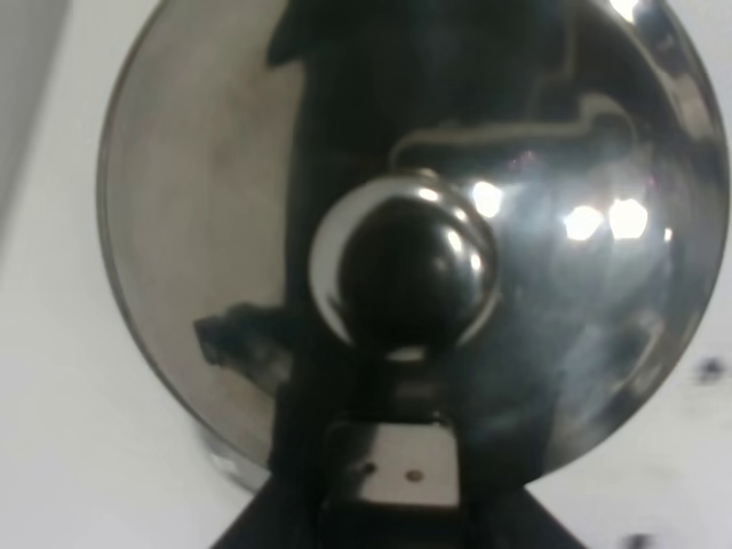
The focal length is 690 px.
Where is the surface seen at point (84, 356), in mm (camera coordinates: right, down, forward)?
(-155, 42, 378)

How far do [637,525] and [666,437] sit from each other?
0.04 meters

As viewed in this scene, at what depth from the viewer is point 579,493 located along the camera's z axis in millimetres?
288

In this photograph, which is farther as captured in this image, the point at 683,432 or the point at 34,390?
the point at 34,390

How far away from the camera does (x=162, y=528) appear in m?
0.35

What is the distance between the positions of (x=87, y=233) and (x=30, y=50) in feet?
0.39

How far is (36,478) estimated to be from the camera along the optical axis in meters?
0.38

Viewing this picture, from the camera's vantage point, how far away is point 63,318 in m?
0.39

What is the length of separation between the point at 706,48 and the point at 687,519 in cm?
18.7

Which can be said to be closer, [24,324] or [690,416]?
[690,416]

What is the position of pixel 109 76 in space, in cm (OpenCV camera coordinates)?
(-14.5, -11.2, 38.7)

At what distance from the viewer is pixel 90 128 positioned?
1.278 feet

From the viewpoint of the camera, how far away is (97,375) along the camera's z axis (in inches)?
14.72

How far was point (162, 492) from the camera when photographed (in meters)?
0.35

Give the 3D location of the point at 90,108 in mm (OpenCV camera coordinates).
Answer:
(-156, -95, 390)

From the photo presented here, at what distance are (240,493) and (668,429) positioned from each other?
0.20m

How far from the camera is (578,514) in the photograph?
287 millimetres

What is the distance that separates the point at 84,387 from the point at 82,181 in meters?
0.11

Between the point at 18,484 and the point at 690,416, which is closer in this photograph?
the point at 690,416

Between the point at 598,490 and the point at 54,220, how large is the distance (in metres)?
0.32

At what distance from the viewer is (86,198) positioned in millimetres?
387
